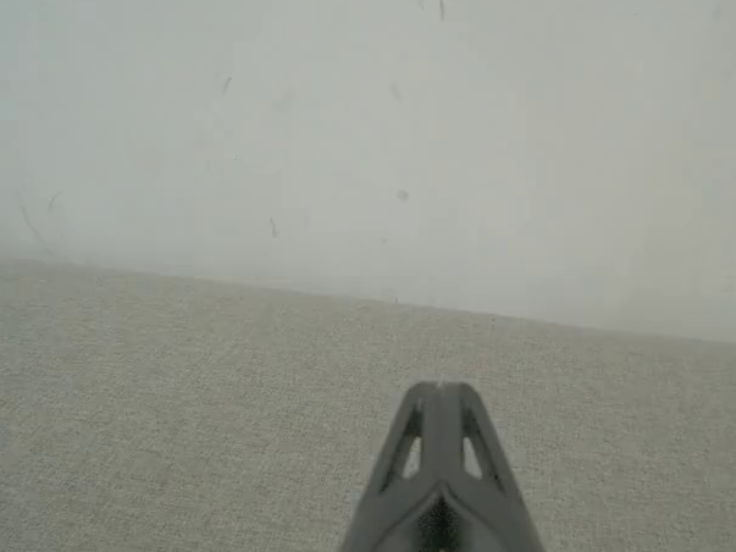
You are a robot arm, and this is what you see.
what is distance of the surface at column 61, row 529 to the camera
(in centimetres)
Roughly 26.5 cm.

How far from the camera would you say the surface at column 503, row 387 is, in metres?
Roughly 0.360 m.

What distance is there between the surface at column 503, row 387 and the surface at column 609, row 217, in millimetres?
Roughly 236 mm.

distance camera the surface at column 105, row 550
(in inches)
Roughly 10.0 in.

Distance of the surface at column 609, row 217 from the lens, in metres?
Roughly 0.517 m.

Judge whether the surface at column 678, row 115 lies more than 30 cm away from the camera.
Yes.

